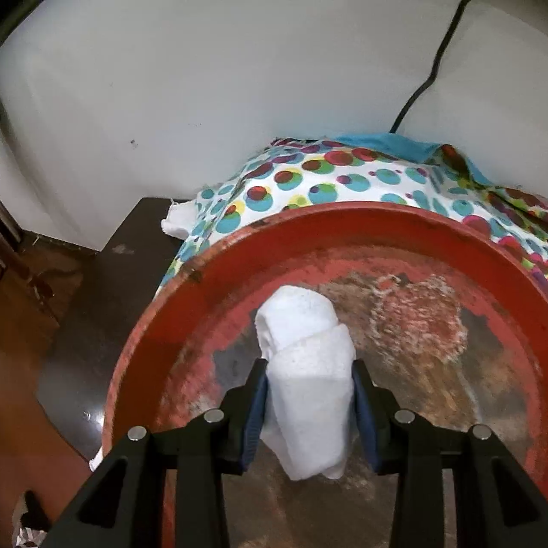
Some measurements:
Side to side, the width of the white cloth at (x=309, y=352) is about 3 cm.
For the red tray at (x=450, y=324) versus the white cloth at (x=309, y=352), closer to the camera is the white cloth.
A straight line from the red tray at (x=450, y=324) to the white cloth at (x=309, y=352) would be 13 cm long.
